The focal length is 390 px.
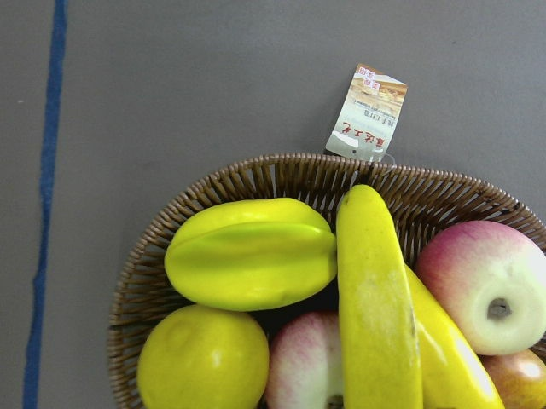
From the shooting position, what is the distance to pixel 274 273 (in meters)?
0.224

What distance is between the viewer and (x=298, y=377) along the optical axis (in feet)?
0.712

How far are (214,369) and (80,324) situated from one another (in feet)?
0.409

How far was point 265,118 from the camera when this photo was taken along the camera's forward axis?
0.292 meters

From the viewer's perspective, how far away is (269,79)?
0.293 meters

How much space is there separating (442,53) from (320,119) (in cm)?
11.1

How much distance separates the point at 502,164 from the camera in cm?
31.1

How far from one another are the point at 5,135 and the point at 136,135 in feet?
0.291

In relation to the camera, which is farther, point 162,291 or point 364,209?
point 162,291

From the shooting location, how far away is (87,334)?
0.910 feet

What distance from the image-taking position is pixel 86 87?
0.279 metres

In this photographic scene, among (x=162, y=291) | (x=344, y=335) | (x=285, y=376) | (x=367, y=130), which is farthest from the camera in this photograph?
(x=367, y=130)

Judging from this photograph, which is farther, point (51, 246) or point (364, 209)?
point (51, 246)

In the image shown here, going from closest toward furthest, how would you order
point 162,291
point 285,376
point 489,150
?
point 285,376 < point 162,291 < point 489,150

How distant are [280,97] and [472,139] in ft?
0.505

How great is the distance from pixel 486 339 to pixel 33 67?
0.343 m

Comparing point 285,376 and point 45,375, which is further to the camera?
point 45,375

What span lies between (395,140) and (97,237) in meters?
0.230

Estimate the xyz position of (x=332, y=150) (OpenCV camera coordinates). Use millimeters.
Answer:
(43, -39, 291)

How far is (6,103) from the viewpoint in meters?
0.274

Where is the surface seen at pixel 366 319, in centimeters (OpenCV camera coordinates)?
(4.6, 5.7, 19.5)

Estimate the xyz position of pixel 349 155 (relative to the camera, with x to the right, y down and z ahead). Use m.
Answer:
(0.056, -0.035, 0.292)

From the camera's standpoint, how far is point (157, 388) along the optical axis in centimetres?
21.1
